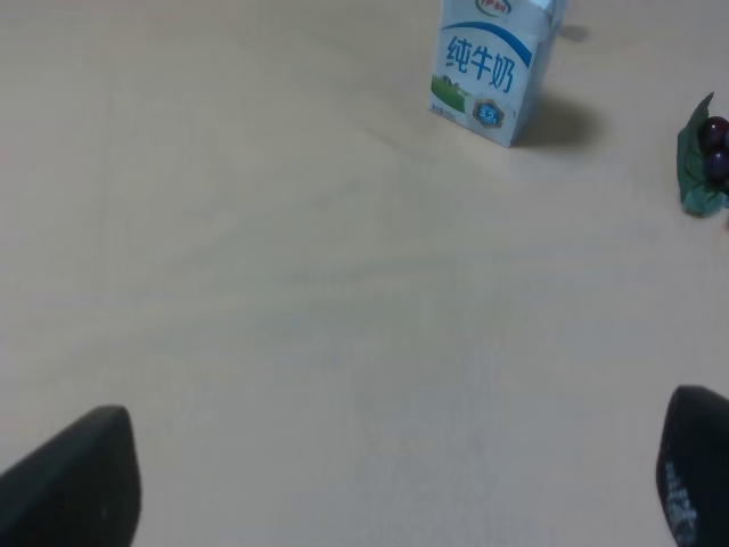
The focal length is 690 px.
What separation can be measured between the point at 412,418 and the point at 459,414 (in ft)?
0.082

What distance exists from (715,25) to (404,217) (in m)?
0.306

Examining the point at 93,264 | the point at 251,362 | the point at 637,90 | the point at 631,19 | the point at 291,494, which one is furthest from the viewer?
the point at 631,19

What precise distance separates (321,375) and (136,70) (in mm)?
275

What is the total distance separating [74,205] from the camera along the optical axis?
438 millimetres

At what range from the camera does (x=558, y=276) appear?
41.6 cm

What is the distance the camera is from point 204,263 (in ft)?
1.368

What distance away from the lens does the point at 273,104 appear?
0.487m

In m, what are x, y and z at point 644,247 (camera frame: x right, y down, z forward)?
(0.172, -0.014, 0.427)

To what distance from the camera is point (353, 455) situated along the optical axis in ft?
1.171

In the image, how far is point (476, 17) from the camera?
40.9cm

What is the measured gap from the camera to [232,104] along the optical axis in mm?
487

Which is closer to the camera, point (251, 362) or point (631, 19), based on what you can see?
point (251, 362)

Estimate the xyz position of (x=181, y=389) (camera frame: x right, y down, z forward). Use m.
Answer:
(-0.098, 0.064, 0.375)

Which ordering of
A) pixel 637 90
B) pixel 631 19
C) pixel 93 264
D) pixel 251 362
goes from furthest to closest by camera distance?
pixel 631 19, pixel 637 90, pixel 93 264, pixel 251 362

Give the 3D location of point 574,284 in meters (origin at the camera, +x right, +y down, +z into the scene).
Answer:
(0.126, 0.008, 0.413)

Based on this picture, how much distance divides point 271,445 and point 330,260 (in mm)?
117

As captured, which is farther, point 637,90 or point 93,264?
point 637,90

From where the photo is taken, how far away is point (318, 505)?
1.128 ft

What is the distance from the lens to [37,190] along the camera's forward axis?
0.444 m

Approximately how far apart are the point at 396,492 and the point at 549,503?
2.98 inches

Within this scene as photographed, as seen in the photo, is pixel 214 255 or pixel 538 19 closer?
pixel 538 19

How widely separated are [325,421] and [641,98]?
0.322 m
